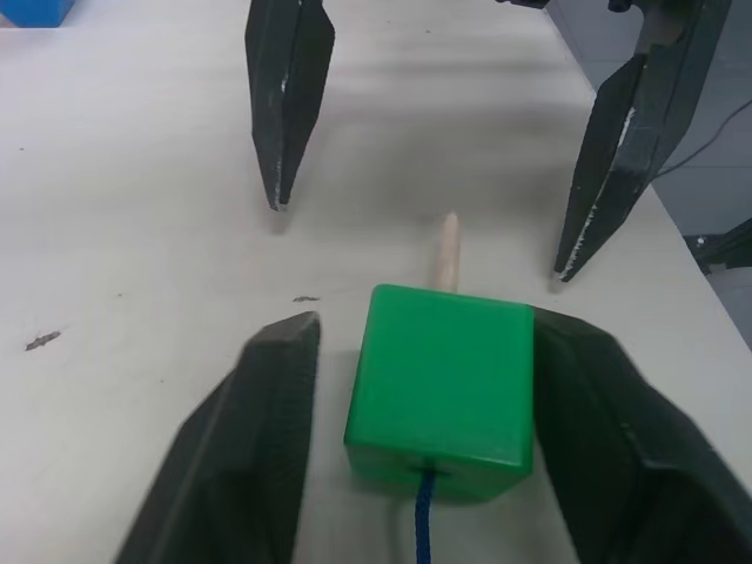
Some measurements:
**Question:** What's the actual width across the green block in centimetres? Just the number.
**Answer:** 3

